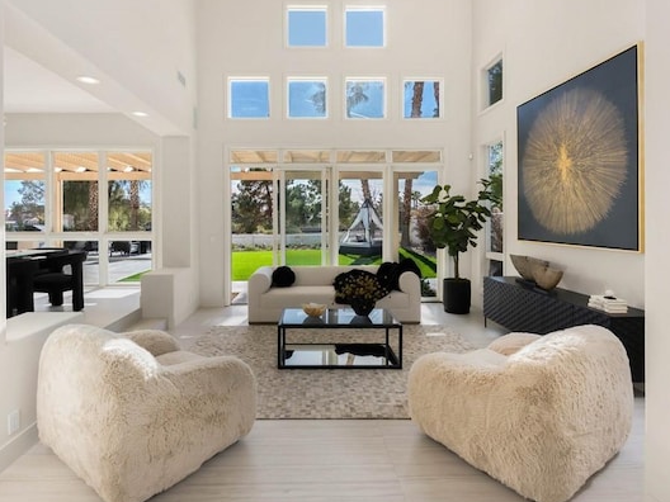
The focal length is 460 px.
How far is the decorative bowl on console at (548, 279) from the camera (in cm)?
464.1
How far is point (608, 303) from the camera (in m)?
3.614
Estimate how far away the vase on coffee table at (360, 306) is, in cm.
468.8
